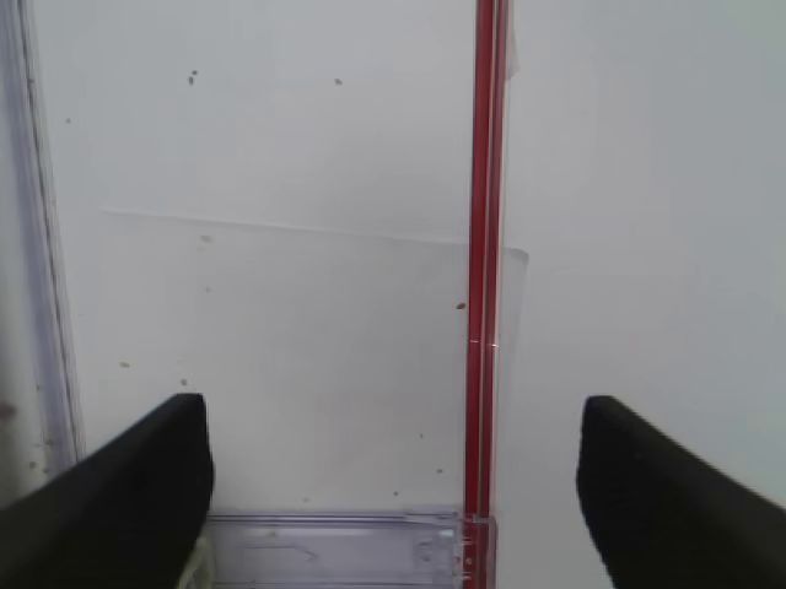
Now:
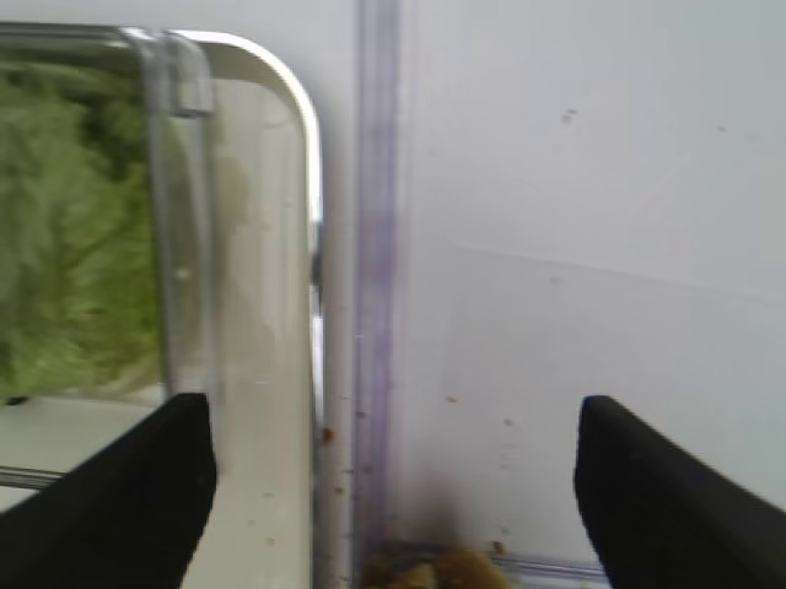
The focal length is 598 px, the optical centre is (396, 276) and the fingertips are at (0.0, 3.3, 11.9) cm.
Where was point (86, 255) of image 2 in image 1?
out of view
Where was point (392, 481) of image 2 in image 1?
[79, 449]
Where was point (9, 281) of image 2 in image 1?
out of view
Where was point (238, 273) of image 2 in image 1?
out of view
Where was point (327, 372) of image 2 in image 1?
out of view
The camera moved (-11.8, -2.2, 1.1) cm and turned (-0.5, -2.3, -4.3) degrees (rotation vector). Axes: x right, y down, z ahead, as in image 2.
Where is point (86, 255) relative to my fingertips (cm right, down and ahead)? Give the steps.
In image 1: out of view, so can't triangulate
Depth ≈ 18.8 cm
Right of the camera ≈ -9.6 cm
Down from the camera ≈ -0.6 cm
Offset = (right, down, depth) - fingertips = (-9.6, -0.6, 18.8) - (0.0, 3.3, 11.9) = (-9.6, -3.9, 6.9) cm
Between the fingers? no
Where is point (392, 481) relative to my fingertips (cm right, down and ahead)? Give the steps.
In image 1: (79, 449)
Lens distortion: small
Corrected for the turn = (79, 449) rotated by (0.5, 2.3, 4.3) degrees = (98, 417)
Disparity in x = 98 - 392 = -294 px
Pixels from centre = 98 - 396 = -298 px
Depth = (focal length × move right - pixels from centre × move ahead) / disparity = (598 × (-11.8) - (-298) × 1.1) / (-294) = (-7056.4 - (-327.8)) / (-294) = -6728.6 / (-294) = 22.9 cm
Right of the camera = (x - centre x) × depth / focal length = (392 - 396) × 22.9 / 598 = -0.2 cm
Down from the camera = (y - centre y) × depth / focal length = (481 - 276) × 22.9 / 598 = 7.9 cm
Offset = (right, down, depth) - fingertips = (-0.2, 7.9, 22.9) - (0.0, 3.3, 11.9) = (-0.2, 4.6, 11.0) cm
Between the fingers? no
